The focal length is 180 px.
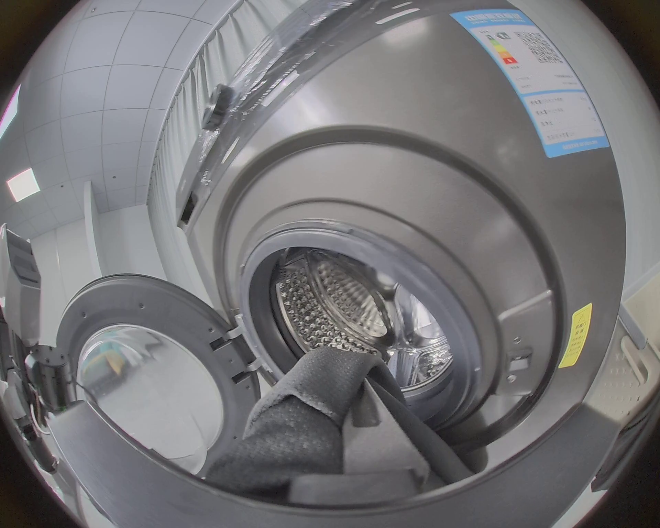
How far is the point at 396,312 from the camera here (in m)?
0.45

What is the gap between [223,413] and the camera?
0.25 m

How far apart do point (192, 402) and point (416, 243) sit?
0.41 m

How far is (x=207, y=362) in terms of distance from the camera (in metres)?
0.25

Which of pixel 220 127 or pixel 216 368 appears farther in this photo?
pixel 216 368

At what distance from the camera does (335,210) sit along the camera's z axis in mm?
138

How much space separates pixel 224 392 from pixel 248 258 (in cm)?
27.0

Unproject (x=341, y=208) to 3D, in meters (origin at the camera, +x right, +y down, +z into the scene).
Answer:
(0.008, -0.042, 0.135)

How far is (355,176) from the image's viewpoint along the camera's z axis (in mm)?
117

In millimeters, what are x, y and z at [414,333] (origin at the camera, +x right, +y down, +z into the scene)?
(228, 190, 440)

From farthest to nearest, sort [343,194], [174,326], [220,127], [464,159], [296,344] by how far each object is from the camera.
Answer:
[296,344] > [174,326] > [220,127] > [343,194] > [464,159]

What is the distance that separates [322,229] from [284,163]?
0.07m

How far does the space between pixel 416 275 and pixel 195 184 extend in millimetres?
311

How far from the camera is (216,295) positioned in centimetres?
31.6

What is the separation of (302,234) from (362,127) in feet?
0.32

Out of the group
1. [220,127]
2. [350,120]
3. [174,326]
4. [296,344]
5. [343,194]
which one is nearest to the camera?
[350,120]

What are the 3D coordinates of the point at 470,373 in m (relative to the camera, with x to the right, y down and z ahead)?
(0.116, 0.091, 0.109)

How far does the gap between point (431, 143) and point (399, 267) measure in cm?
8.1

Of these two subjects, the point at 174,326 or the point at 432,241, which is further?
the point at 174,326

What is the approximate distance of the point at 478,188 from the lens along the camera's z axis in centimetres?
7.8

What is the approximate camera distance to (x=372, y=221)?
0.12 m

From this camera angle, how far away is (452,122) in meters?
0.07
